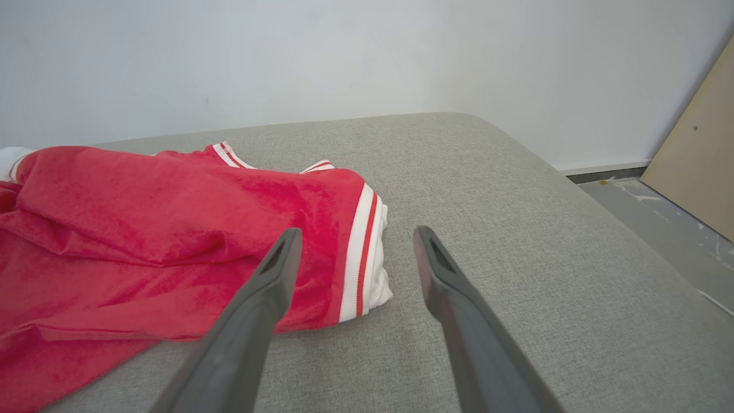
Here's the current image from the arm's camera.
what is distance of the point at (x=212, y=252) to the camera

About 8.0 in

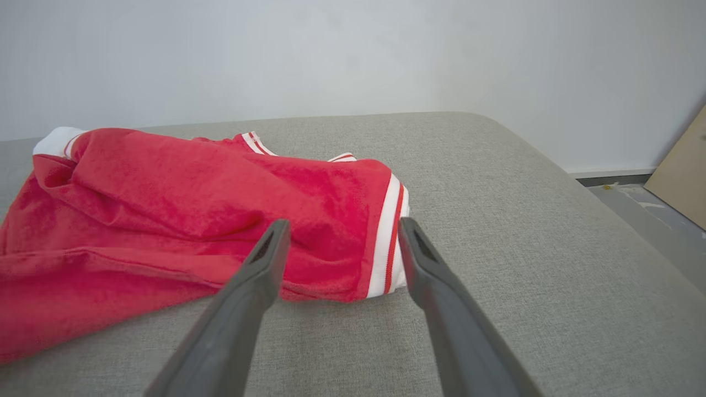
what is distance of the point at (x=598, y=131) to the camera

About 30.1 in

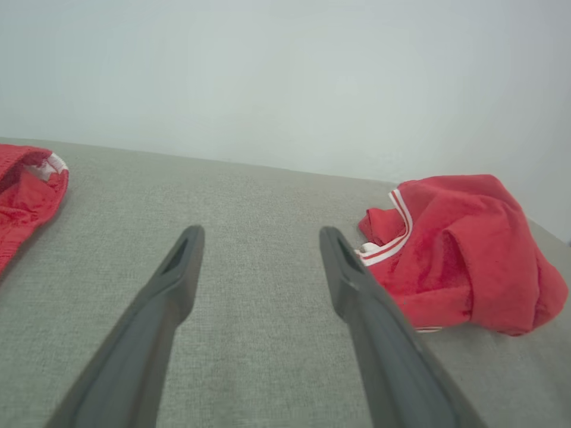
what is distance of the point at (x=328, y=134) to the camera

About 26.6 in

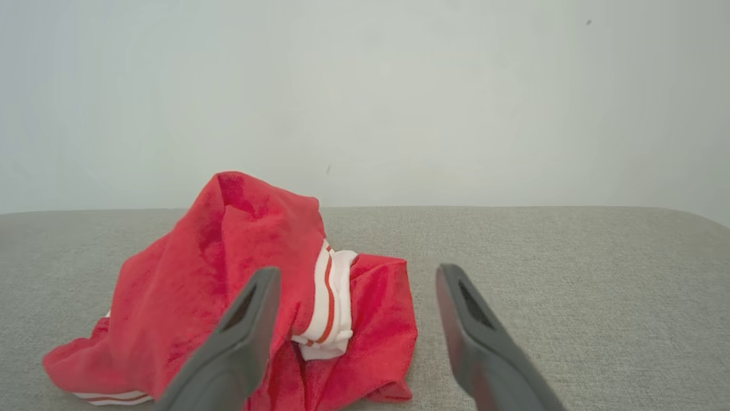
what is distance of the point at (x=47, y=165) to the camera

About 29.0 in

